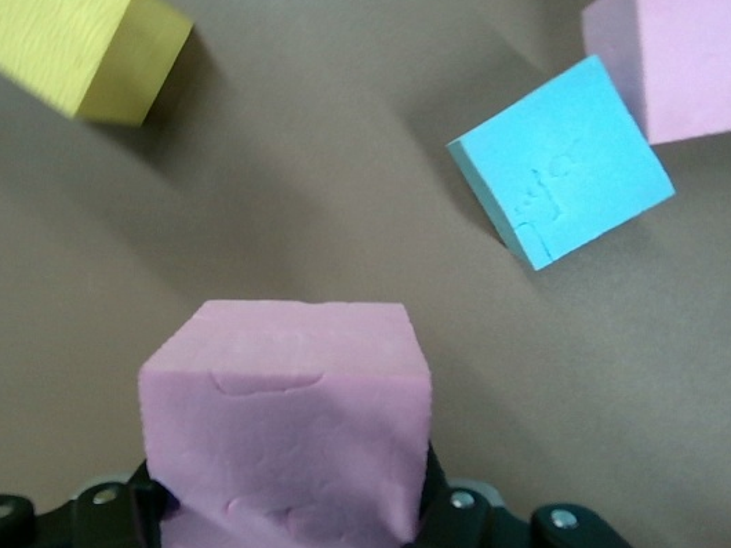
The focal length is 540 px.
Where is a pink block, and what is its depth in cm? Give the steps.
Location: (287, 407)
Endpoints: (145, 443), (426, 443)
Apparent size = 426 - 145 = 281 px
True size: about 6.2 cm
Distance = focal length * true size / apparent size = 540 * 6.2 / 281 = 11.9 cm
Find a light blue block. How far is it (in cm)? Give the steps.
Location: (563, 166)
Endpoints: (521, 101), (601, 233)
Apparent size = sqrt((601 - 521)^2 + (233 - 101)^2) = 154 px
True size: about 6.0 cm
Distance = focal length * true size / apparent size = 540 * 6.0 / 154 = 21.0 cm
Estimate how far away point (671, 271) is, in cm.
26.3
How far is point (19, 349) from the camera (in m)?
0.315
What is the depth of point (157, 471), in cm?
11.9
